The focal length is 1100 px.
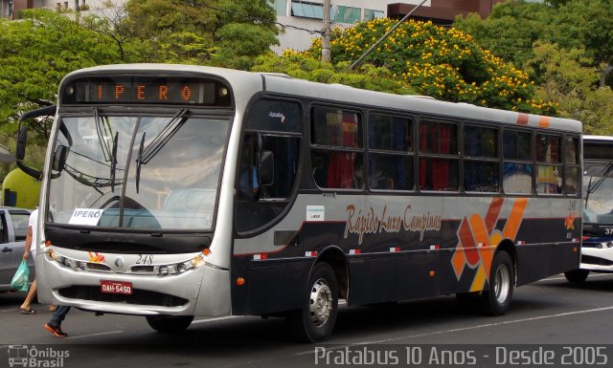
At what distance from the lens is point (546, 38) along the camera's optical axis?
192 feet

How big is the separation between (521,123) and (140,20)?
34.8 metres

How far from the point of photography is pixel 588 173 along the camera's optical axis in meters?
22.2

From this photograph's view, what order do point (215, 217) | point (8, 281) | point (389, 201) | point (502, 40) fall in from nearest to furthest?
point (215, 217), point (389, 201), point (8, 281), point (502, 40)

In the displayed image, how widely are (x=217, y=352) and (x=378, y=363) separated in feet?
5.88

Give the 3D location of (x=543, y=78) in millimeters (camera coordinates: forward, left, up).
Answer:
(52625, -11310, 5027)

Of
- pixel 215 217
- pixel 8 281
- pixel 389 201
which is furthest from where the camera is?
pixel 8 281

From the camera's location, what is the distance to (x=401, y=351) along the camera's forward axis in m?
12.1

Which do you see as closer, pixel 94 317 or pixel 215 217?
pixel 215 217

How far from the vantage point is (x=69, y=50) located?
28.5 metres

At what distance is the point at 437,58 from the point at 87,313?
25.9m

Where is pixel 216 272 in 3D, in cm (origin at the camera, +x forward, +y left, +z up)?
(1091, 89, -88)

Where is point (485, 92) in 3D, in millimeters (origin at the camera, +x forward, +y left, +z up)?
(40375, -6539, 3366)

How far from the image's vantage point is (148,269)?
36.0ft

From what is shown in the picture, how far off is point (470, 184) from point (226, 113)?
5.62m

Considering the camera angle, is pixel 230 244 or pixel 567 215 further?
pixel 567 215

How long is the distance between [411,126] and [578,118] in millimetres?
35295

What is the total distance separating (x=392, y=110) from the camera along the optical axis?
556 inches

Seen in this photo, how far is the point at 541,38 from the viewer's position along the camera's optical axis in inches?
2333

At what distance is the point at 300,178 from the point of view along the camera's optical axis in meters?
12.3

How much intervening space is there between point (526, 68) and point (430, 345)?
42103 millimetres

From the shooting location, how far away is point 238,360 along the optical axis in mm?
11133
